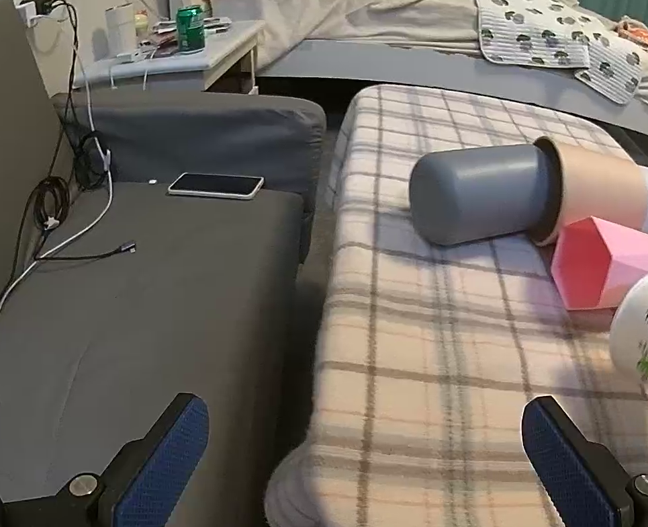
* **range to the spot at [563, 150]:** 26.0 cm.
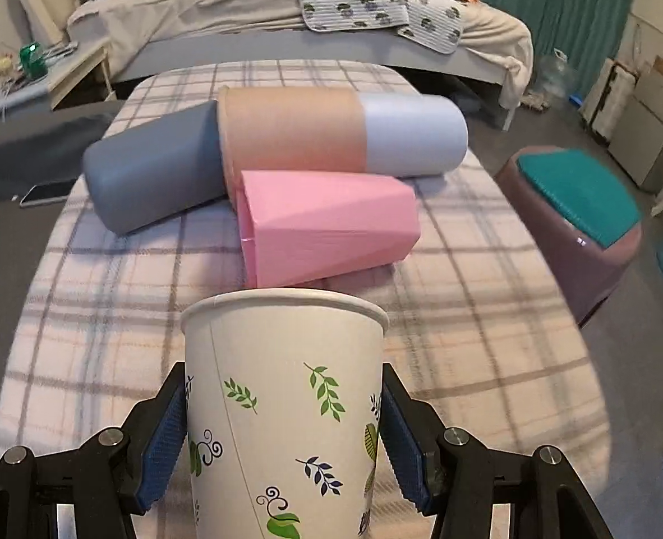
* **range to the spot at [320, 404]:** 7.9 cm.
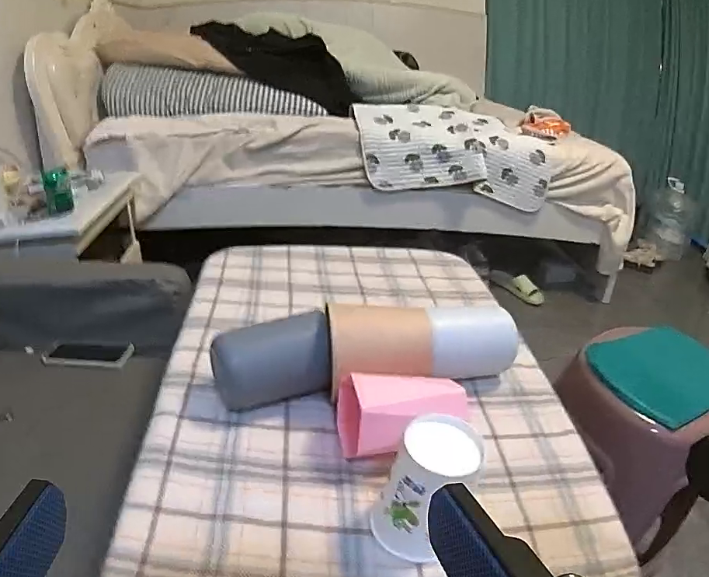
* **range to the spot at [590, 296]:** 188.0 cm.
